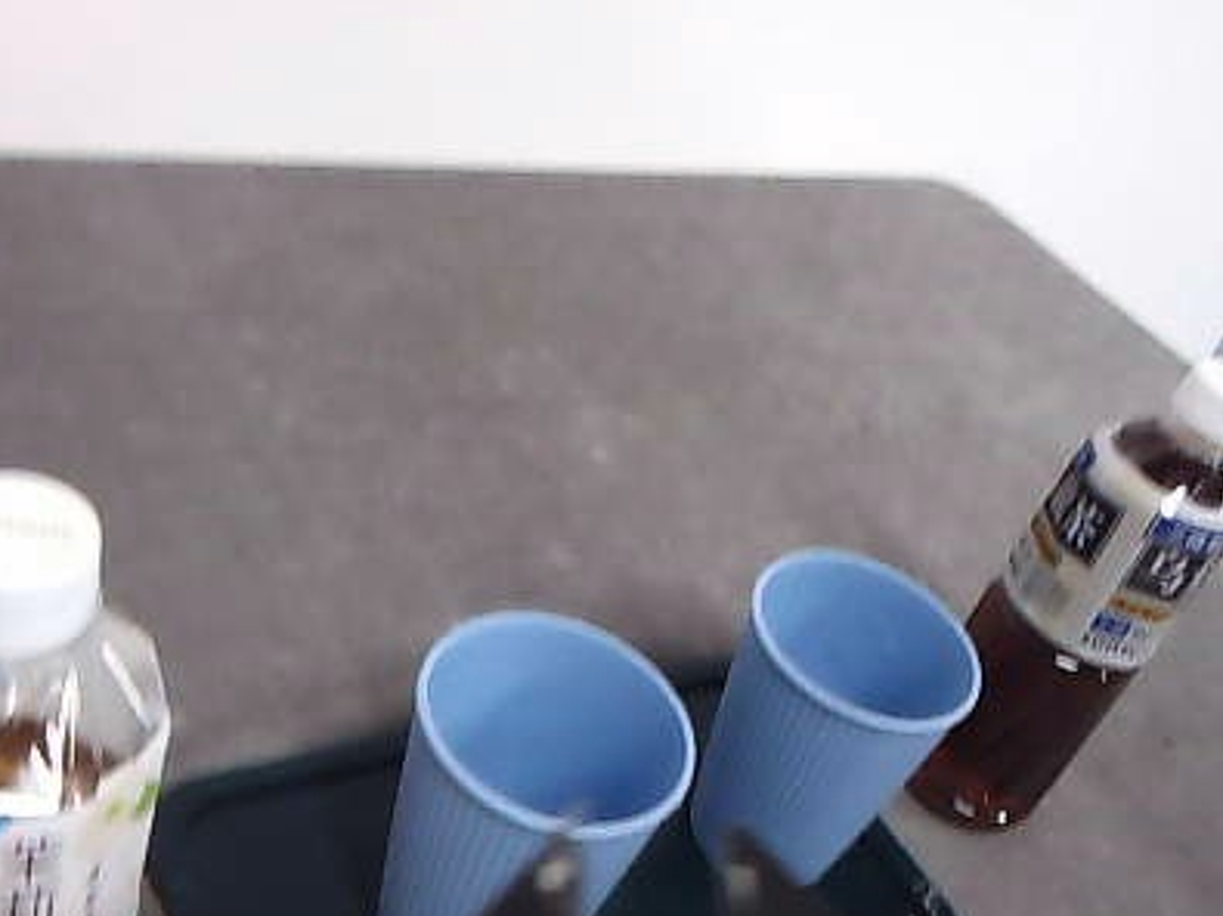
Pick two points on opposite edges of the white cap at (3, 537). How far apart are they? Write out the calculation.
Real span ≈ 3.4 cm
Edges: (3, 471), (3, 657)
Apparent span = 657 - 471 = 186 px
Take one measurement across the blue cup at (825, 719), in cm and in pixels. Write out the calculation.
Real span ≈ 7.2 cm
Edges: (724, 689), (929, 751)
Apparent span = sqrt((929 - 724)^2 + (751 - 689)^2) = 214 px
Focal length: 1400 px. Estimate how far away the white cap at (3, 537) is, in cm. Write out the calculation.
Depth = focal length * real span / apparent span = 1400 * 3.4 / 186 = 25.6 cm
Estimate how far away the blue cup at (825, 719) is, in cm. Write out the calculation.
Depth = focal length * real span / apparent span = 1400 * 7.2 / 214 = 47.1 cm
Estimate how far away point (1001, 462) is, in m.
0.85
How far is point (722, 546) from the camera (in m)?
0.69
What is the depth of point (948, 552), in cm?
75.1
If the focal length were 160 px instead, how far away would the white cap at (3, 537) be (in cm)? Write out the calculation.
Depth = focal length * real span / apparent span = 160 * 3.4 / 186 = 2.9 cm
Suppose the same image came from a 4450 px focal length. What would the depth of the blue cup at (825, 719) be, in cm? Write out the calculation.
Depth = focal length * real span / apparent span = 4450 * 7.2 / 214 = 149.7 cm
